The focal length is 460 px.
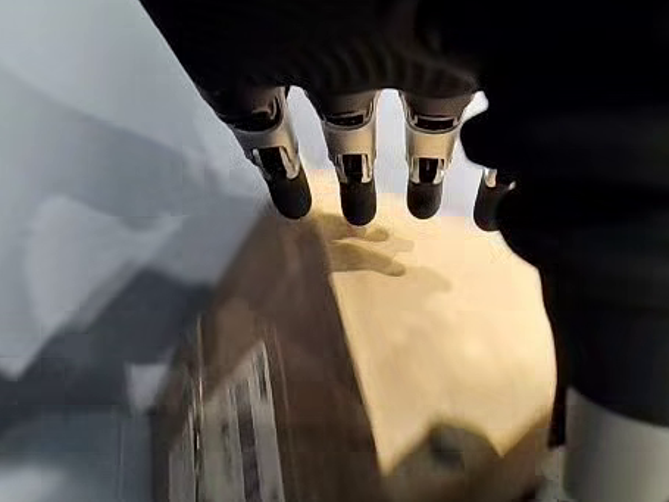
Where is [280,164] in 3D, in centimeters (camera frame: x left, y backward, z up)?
(1.7, -15.4, 2.7)

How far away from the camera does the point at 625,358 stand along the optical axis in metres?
0.056

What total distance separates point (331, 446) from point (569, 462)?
0.276 feet

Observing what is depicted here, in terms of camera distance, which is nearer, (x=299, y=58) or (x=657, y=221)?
(x=657, y=221)

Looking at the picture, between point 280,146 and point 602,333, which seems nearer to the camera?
point 602,333

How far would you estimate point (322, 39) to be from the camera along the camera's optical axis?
77 mm

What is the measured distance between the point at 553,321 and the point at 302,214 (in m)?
0.115

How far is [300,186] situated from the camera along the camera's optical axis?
163 millimetres

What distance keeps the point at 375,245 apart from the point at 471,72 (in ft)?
0.436

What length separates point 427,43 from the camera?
0.068 m

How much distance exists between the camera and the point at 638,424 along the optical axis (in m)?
0.057

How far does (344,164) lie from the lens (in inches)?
6.37

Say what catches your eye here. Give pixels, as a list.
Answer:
- box wall [34,186]
- flat carton [399,330]

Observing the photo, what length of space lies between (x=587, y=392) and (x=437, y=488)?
71 millimetres

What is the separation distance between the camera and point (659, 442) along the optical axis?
0.056 metres

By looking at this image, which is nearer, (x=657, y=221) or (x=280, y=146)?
(x=657, y=221)

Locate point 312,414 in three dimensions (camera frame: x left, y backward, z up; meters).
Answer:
(0.008, -0.151, -0.055)

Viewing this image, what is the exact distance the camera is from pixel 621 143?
0.048m
